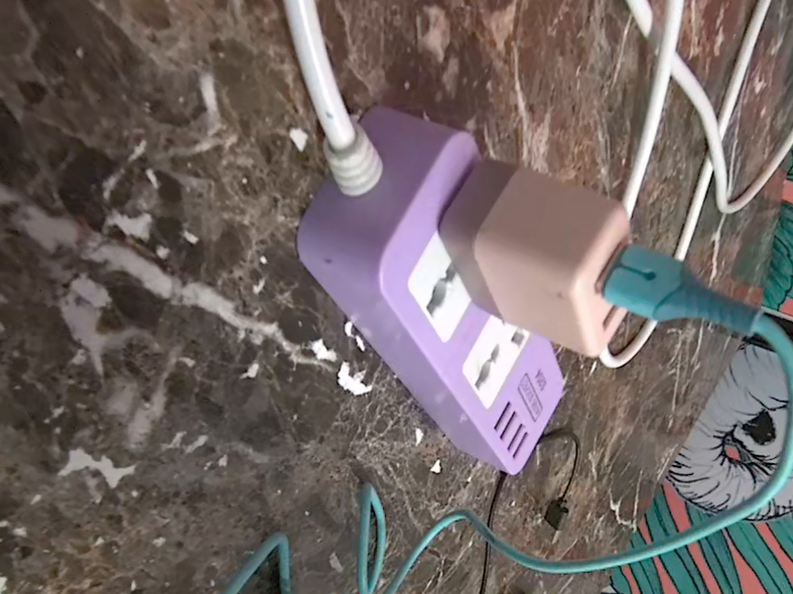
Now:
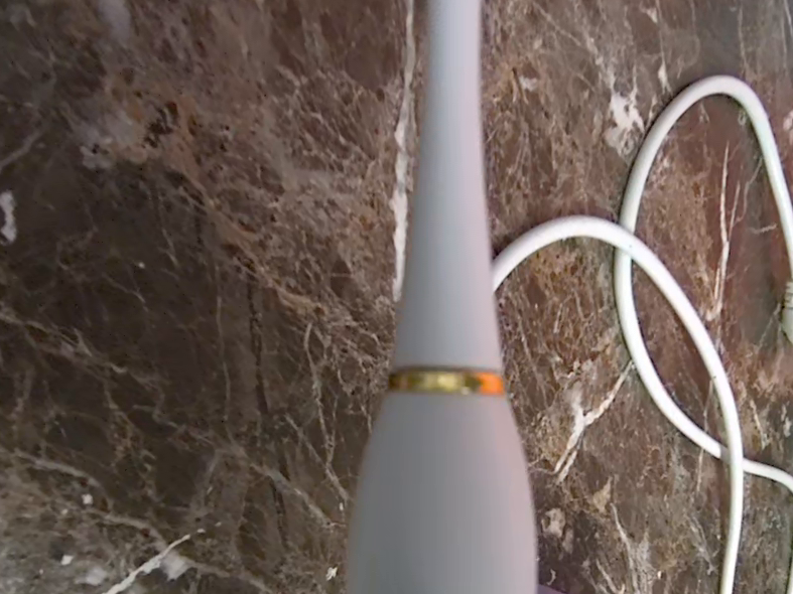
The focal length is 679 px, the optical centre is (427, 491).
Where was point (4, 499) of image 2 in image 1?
out of view
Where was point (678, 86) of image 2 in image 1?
out of view
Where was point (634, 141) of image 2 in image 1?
out of view
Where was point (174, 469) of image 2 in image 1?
out of view
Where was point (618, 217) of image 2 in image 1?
out of view
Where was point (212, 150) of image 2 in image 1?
out of view
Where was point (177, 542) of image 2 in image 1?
out of view
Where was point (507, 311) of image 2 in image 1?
out of view
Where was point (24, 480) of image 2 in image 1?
out of view
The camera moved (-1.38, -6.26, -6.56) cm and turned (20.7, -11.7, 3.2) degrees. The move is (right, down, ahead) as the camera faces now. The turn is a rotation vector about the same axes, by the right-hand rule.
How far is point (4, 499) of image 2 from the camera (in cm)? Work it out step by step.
Same point in image 1: out of view, so can't triangulate
Estimated depth: about 15.0 cm
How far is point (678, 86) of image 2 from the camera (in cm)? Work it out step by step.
Same point in image 1: out of view, so can't triangulate
Estimated depth: about 30.5 cm
